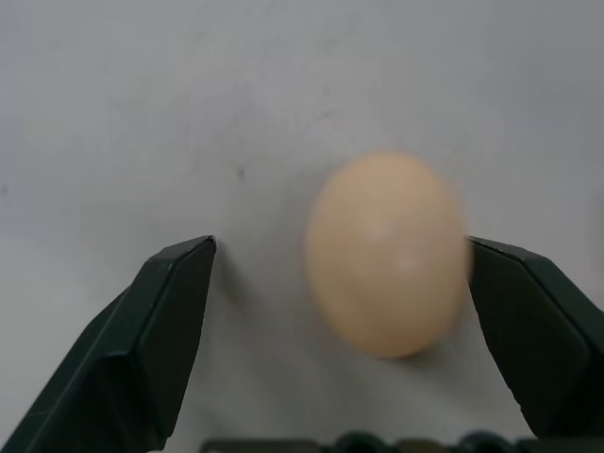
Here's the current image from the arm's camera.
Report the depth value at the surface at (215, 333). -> 9.9 cm.
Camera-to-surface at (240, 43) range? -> 12.3 cm.
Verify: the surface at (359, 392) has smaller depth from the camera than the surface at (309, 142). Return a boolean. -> True
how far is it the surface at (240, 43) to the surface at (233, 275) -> 7.7 cm.
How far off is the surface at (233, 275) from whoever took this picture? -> 10.4 cm.
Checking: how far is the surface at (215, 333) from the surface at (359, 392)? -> 4.1 cm.
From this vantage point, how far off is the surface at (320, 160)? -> 11.5 cm.
